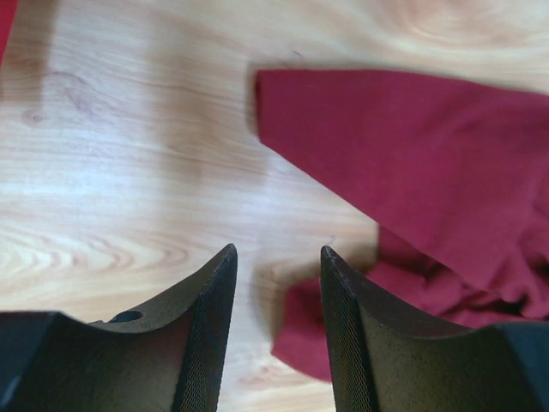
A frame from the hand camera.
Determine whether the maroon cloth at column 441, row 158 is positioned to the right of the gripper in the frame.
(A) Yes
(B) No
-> A
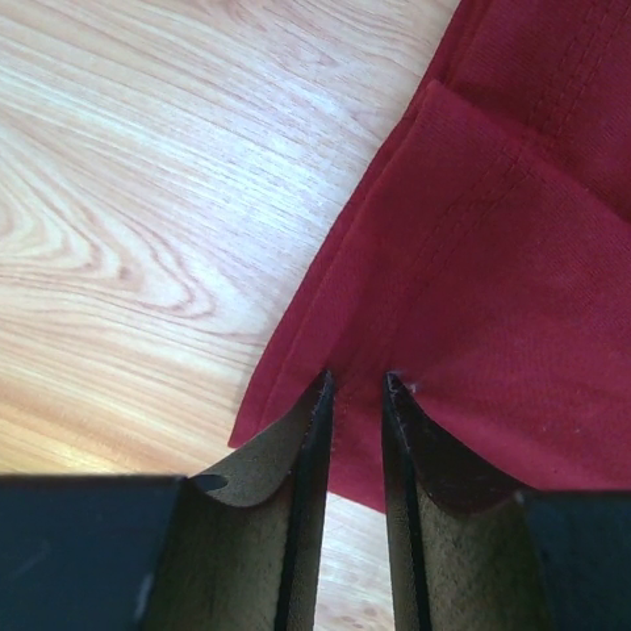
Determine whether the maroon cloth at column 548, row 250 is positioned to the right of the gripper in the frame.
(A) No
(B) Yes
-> B
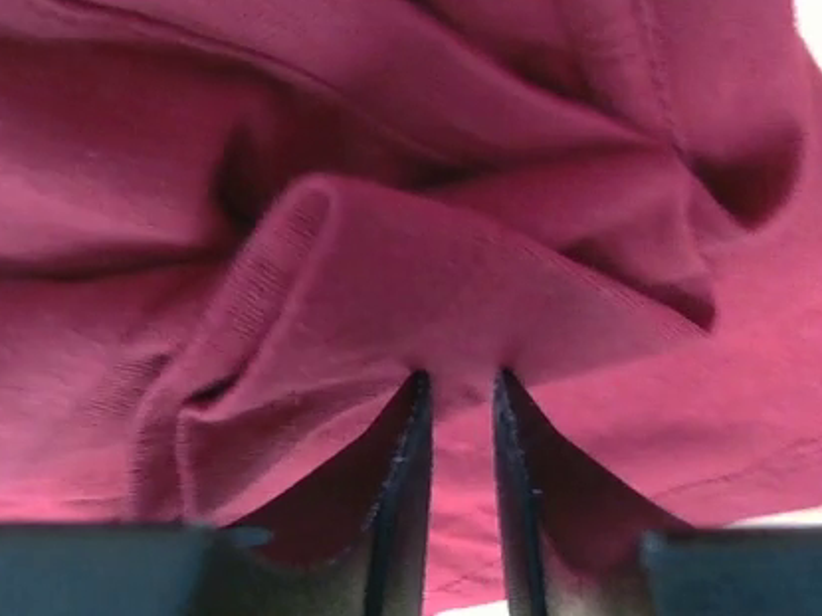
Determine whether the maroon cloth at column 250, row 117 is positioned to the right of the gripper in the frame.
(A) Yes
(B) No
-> B
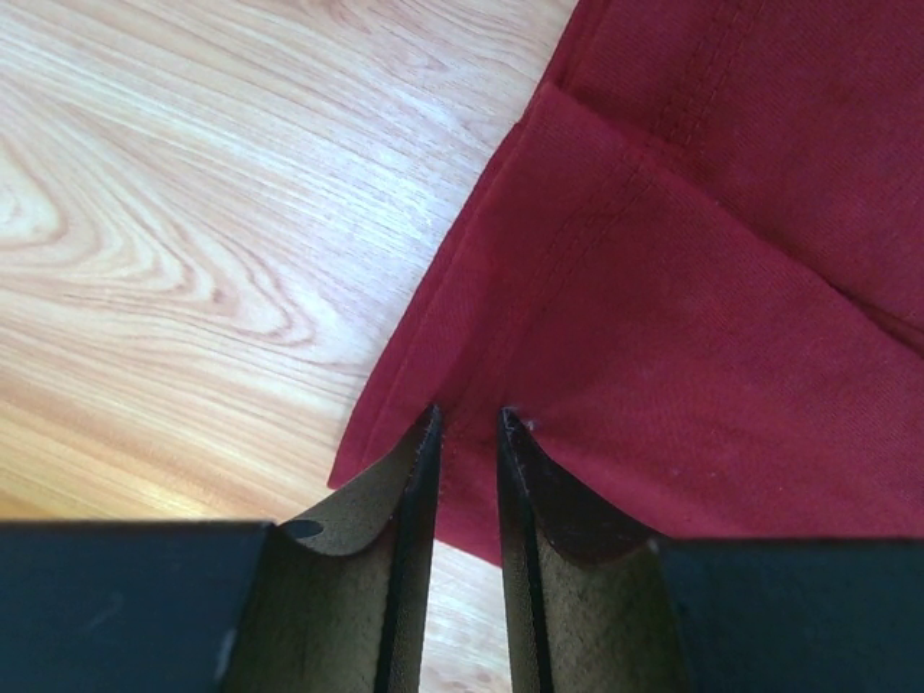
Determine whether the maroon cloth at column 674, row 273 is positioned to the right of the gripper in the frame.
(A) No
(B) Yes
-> B
